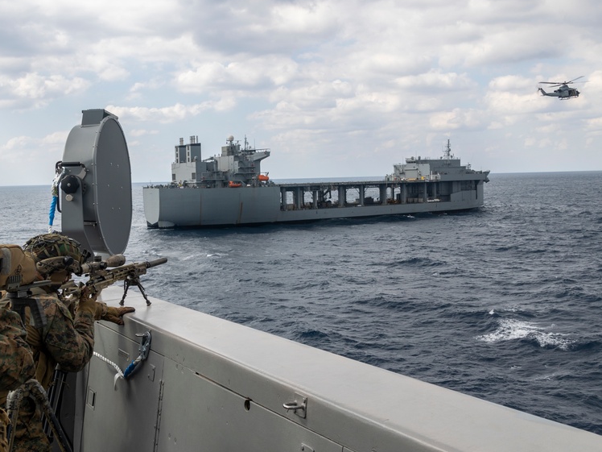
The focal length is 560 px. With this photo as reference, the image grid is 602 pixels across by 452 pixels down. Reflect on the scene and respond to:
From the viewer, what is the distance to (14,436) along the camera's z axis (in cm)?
305

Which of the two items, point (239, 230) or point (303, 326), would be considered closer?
point (303, 326)

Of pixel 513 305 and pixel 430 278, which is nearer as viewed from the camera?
pixel 513 305

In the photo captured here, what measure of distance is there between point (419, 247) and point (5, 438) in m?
34.7

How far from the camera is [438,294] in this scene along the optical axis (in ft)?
69.6

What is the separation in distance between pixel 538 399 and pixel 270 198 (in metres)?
40.0

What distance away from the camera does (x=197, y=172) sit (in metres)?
49.9

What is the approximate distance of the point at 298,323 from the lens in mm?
17358

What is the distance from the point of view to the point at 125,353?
149 inches

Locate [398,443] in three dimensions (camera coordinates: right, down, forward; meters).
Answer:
(0.34, 0.75, 1.98)

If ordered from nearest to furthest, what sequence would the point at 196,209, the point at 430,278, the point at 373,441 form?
the point at 373,441, the point at 430,278, the point at 196,209

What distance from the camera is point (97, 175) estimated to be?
454 centimetres

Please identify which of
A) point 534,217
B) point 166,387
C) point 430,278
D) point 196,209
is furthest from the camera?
point 534,217

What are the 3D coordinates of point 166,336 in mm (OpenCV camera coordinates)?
(-808, 659, 3350)

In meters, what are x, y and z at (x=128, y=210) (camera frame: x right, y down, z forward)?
(-1.58, -0.14, 5.08)

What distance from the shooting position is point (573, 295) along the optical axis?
66.0 feet

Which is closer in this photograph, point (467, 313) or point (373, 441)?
point (373, 441)

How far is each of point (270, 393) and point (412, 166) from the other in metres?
64.7

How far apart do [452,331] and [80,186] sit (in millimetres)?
13245

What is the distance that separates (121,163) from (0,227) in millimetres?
48291

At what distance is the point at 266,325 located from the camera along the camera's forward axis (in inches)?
679

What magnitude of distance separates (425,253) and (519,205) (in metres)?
44.5

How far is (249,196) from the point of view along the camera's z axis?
48535 mm
